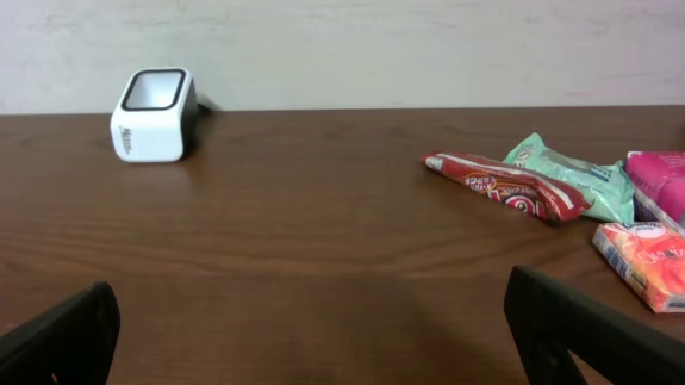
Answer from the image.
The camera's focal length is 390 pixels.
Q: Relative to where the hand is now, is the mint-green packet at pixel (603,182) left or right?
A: right
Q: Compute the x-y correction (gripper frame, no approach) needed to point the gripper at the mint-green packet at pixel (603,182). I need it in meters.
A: right by 0.277 and down by 0.088
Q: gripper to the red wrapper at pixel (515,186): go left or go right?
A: right
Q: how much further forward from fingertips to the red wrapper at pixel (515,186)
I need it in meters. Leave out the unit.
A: 0.262
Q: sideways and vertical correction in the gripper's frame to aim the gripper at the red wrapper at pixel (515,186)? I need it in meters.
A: right by 0.205 and down by 0.099
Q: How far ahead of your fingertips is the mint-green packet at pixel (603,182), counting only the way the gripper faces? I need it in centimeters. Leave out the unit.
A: 24.7
